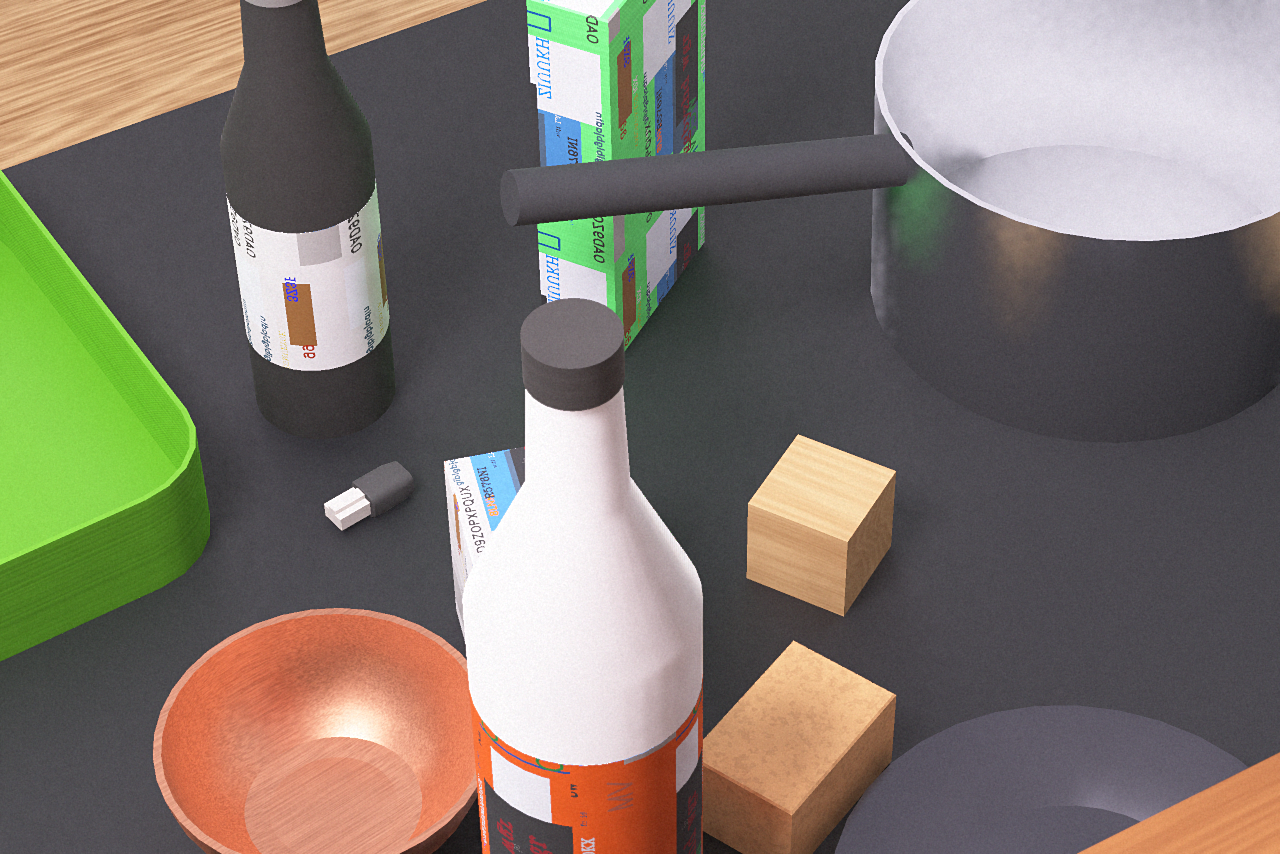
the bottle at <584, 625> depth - 906 millimetres
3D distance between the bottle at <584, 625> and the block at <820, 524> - 268 millimetres
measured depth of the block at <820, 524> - 1158 millimetres
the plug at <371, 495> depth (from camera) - 1215 millimetres
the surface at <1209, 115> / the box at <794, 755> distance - 421 millimetres
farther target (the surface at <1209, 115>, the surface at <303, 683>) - The surface at <1209, 115>
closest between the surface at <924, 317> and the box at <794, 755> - The box at <794, 755>
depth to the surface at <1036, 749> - 1118 millimetres
